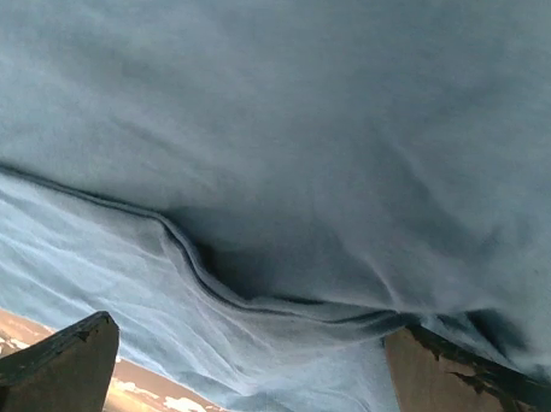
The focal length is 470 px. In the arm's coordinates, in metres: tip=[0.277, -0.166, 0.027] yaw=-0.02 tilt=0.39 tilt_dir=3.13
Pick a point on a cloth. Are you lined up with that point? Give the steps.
Cloth: pixel (275, 166)
Spot straight below the gripper: (263, 298)
Error right in the picture ≈ -0.001 m
Error up in the picture ≈ 0.048 m
Picture right, in the arm's axes = (cos(yaw), sin(yaw)) = (cos(-0.02), sin(-0.02)) = (1.000, -0.020)
Picture up, in the arm's axes = (-sin(yaw), cos(yaw)) = (0.020, 1.000)
Move = error right × picture right + error up × picture up = -0.001 × (1.000, -0.020) + 0.048 × (0.020, 1.000) = (0.000, 0.048) m
New position = tip + move = (0.277, -0.166) + (0.000, 0.048) = (0.277, -0.118) m
Distance to move = √(0.000² + 0.048²) = 0.048 m
Lined up (within 0.02 m)? 0.048 ≥ 0.02, so no
